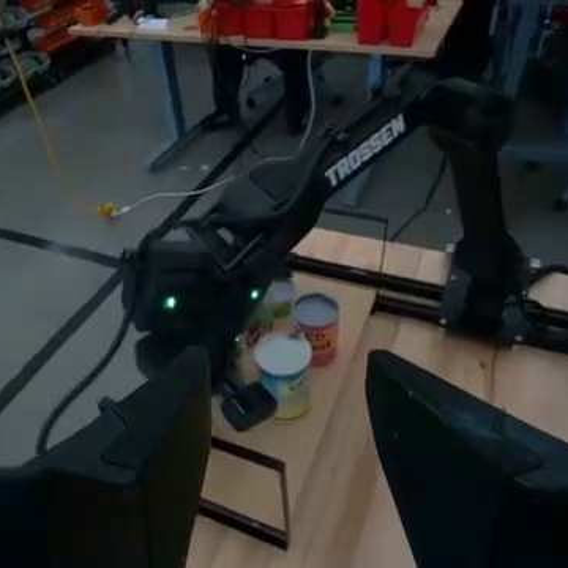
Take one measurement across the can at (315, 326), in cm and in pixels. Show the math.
Physical size ~ 9.9 cm
Edge pixels: (315, 294), (315, 366)
Size in the image = 366 - 294 = 72 px
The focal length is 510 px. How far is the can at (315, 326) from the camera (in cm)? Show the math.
Depth = focal length * physical size / size in the image = 510 * 9.9 / 72 = 70.1 cm
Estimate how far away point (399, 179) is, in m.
2.663
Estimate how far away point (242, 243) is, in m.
0.418
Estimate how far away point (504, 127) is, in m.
0.496
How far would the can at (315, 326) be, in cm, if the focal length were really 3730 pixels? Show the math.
Depth = focal length * physical size / size in the image = 3730 * 9.9 / 72 = 512.9 cm
